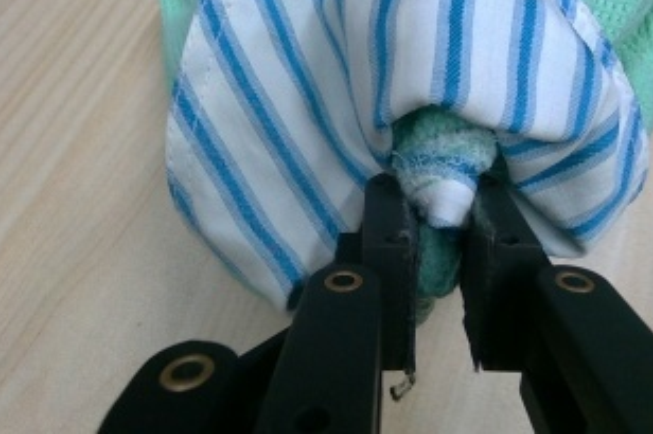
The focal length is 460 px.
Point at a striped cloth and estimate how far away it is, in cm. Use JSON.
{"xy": [365, 64], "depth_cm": 8.8}
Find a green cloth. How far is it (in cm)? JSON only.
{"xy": [444, 138], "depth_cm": 8.9}
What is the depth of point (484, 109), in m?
0.081
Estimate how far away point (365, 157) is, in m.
0.103
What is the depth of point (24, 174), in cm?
14.7
